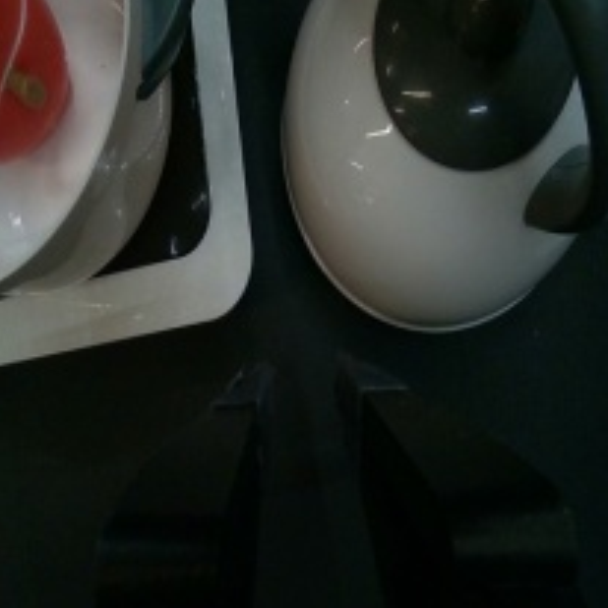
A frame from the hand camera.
Give the pixel coordinates of a white pot. (447, 128)
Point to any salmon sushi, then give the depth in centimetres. I can't tell, because I don't see any salmon sushi.
